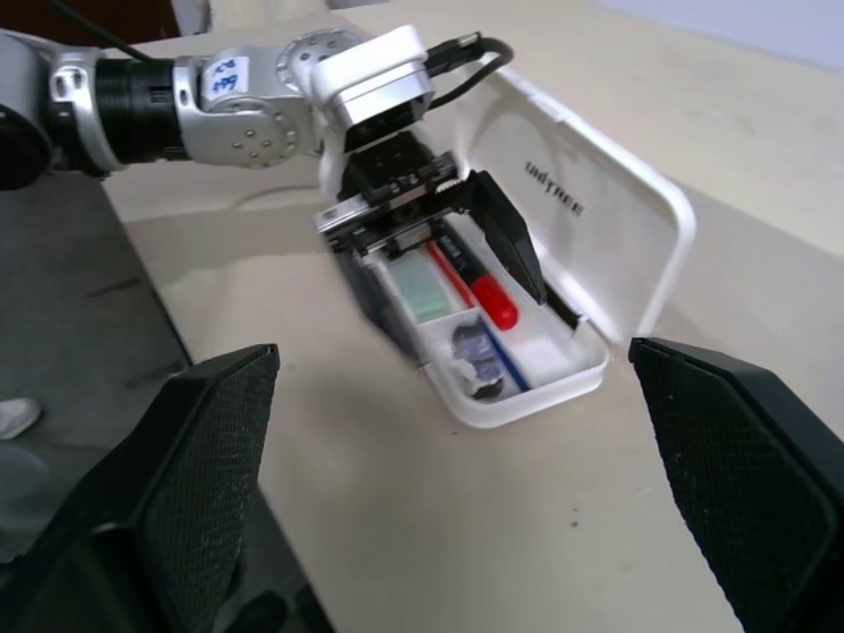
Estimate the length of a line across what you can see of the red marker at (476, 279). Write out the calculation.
Physical size ≈ 7.1 cm
Edge pixels: (436, 229), (514, 326)
Apparent size = sqrt((514 - 436)^2 + (326 - 229)^2) = 124 px
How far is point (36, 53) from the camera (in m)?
0.243
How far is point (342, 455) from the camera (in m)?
0.226
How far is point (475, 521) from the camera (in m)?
0.205
